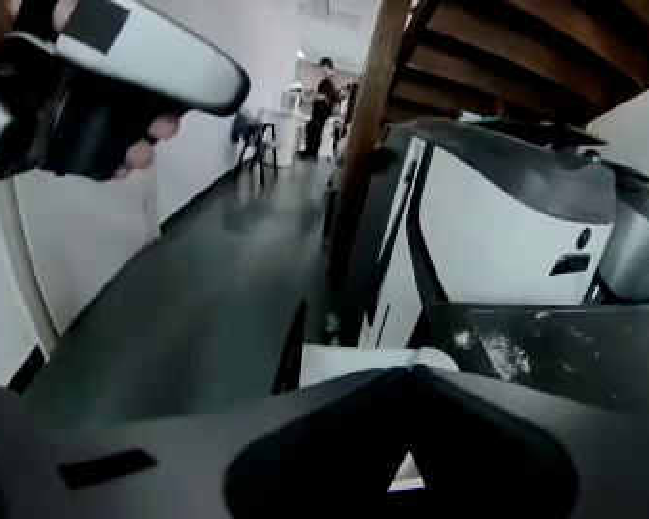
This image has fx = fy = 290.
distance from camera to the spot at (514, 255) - 46cm
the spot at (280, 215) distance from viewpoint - 249cm
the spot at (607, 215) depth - 45cm
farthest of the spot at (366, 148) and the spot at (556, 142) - the spot at (366, 148)
